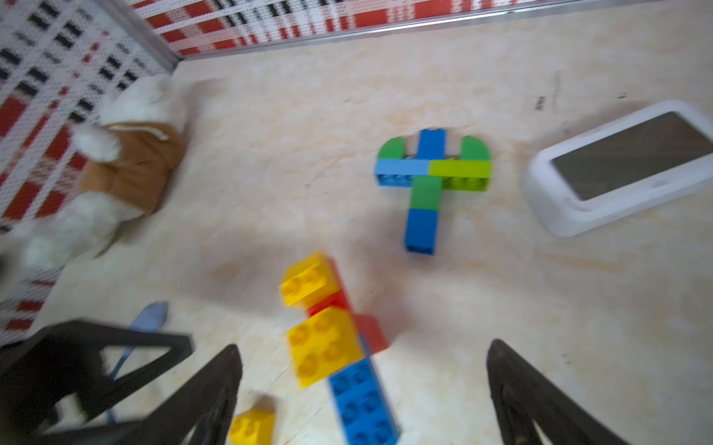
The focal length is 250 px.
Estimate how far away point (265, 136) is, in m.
0.424
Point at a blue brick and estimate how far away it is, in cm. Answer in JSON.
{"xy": [362, 406], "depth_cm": 16.1}
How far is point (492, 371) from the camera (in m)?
0.094
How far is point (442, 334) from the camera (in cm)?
24.9
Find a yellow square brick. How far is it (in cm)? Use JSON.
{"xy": [251, 428], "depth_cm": 24.3}
